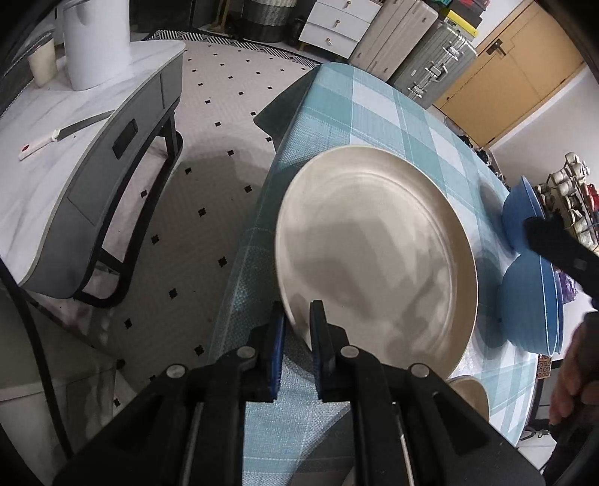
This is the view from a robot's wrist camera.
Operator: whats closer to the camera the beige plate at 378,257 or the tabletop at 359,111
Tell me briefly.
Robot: Looks like the beige plate.
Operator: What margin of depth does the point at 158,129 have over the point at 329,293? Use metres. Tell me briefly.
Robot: 0.259 m.
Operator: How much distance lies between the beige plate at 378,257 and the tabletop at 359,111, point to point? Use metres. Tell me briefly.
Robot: Straight line: 0.183 m.
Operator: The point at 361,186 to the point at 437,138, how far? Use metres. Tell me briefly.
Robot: About 0.245 m, straight-line.
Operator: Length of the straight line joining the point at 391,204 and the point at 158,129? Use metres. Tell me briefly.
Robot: 0.505 m or so.
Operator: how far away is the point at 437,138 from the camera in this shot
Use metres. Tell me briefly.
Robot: Depth: 0.291 m.
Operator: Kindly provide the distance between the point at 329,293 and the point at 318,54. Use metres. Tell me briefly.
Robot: Somewhere around 1.584 m.
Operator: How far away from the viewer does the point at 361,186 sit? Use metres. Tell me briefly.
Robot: The point at 361,186 sits about 0.176 m away.
